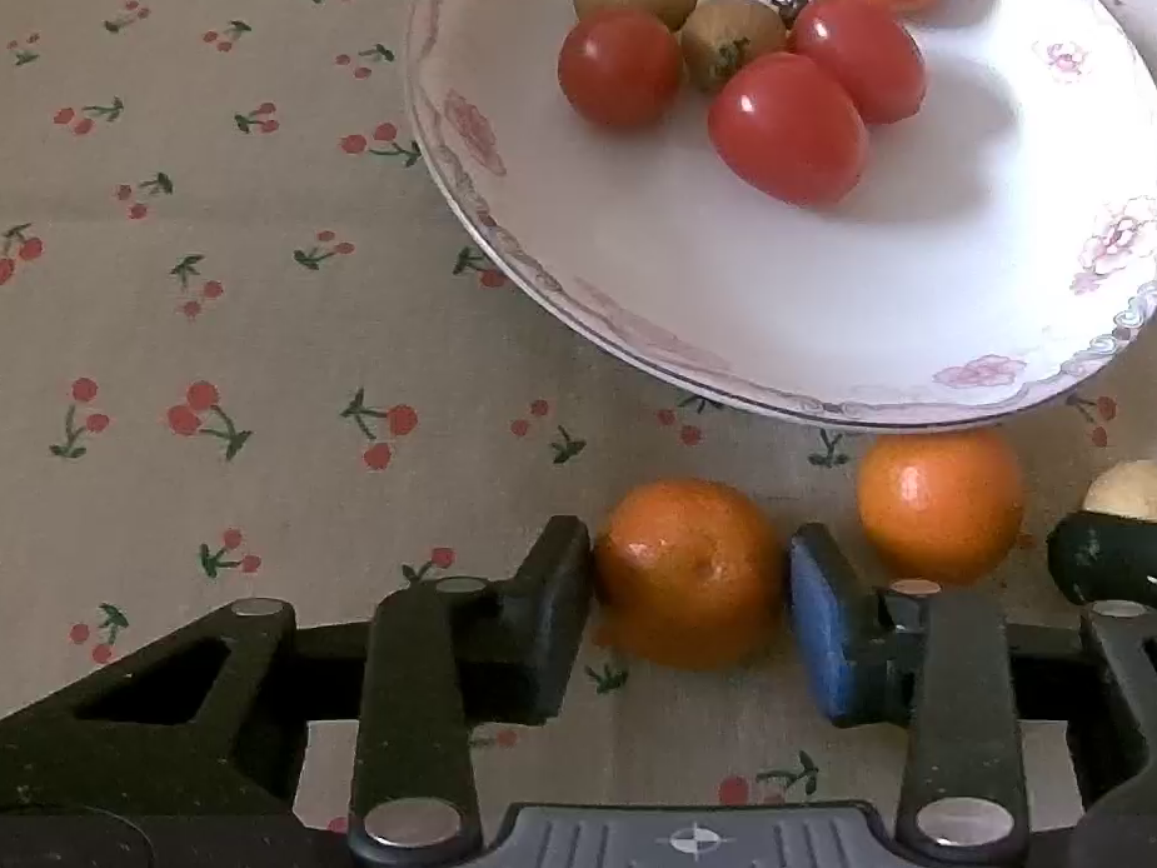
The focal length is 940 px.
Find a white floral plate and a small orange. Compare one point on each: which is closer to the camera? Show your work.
White floral plate: pixel (998, 255), depth ≈ 21.8 cm
Small orange: pixel (936, 498), depth ≈ 16.5 cm
Depths: 16.5 < 21.8
Closer to the camera: small orange
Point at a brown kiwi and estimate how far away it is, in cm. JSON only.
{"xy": [728, 29], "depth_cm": 21.0}
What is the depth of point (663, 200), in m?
0.21
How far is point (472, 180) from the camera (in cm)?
17.5
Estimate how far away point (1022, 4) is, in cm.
24.5
